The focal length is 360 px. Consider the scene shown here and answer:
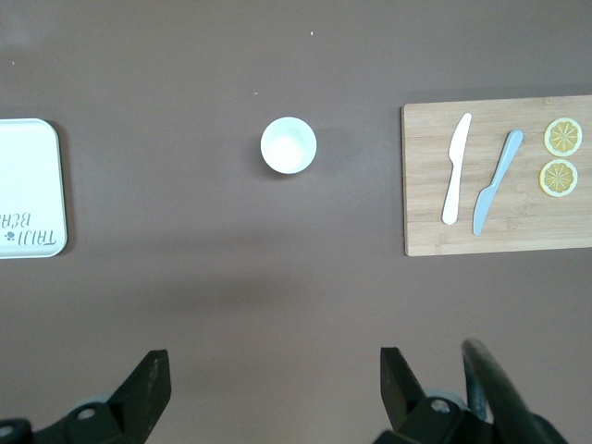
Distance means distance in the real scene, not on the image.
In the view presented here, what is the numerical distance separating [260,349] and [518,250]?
449 millimetres

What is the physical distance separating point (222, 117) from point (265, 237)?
0.202 meters

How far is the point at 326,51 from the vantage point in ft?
1.817

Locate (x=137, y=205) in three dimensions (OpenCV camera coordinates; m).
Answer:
(-0.261, -0.029, 0.577)

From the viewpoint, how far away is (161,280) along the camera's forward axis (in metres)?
0.589

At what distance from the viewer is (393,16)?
0.548m

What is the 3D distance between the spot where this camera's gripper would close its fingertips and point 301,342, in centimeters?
45.4

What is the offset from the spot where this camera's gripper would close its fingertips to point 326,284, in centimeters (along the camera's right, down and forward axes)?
(5.8, 4.0, 42.3)

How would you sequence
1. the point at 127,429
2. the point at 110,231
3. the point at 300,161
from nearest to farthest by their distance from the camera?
the point at 127,429 < the point at 300,161 < the point at 110,231

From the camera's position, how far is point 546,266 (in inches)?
22.90

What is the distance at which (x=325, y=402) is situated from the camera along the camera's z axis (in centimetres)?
60.5

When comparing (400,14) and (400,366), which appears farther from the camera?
(400,14)

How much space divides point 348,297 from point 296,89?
0.344 metres

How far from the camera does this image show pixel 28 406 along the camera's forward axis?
61.1 cm

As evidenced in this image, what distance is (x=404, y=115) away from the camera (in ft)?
1.810

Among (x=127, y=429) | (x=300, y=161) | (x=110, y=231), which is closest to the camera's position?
(x=127, y=429)

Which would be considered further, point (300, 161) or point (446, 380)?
point (446, 380)

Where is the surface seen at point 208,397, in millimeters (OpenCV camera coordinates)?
(-153, 296, 606)

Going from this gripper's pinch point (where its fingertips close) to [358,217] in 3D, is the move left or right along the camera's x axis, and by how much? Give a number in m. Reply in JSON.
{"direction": "right", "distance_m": 0.107}

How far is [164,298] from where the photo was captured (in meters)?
0.591

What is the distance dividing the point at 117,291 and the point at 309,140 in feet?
1.315

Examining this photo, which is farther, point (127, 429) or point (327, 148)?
point (327, 148)

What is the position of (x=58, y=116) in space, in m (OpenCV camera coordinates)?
(-0.382, -0.171, 0.565)

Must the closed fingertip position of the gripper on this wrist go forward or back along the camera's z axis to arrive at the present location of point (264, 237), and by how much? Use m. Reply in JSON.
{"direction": "forward", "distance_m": 0.417}

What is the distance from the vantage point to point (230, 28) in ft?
1.809

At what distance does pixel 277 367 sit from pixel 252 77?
47.5 cm

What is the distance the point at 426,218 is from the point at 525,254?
0.179 metres
